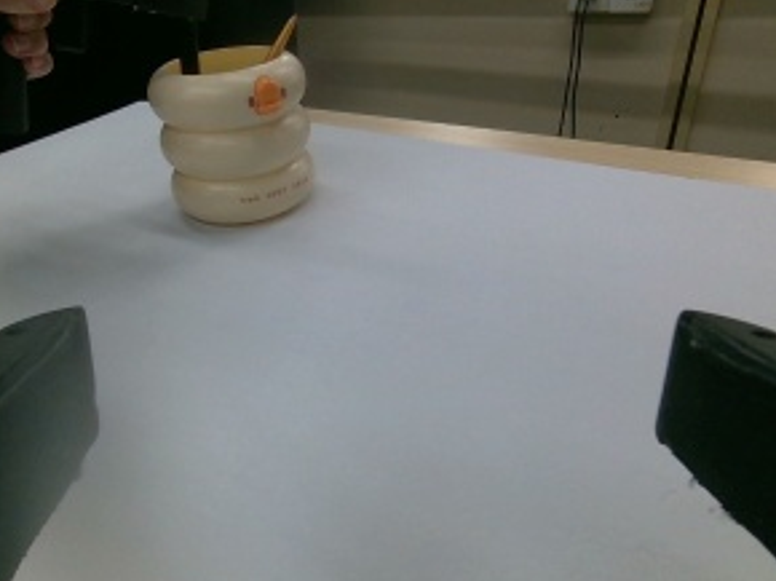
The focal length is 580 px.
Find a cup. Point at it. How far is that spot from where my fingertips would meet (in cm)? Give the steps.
Where the fingertips would meet: at (369, 324), depth: about 11.2 cm
Cup: at (231, 113), depth: about 34.6 cm
Forward = object depth - fingertip depth = 34.6 - 11.2 = 23.4 cm
Right of the fingertips: about -6.3 cm
Down from the fingertips: about -11.2 cm
Distance = sqrt(forward^2 + right^2 + down^2) = sqrt(23.4^2 + (-6.3)^2 + (-11.2)^2) = 26.7 cm
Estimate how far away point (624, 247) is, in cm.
32.1
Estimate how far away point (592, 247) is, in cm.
32.5
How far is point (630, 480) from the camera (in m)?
0.198
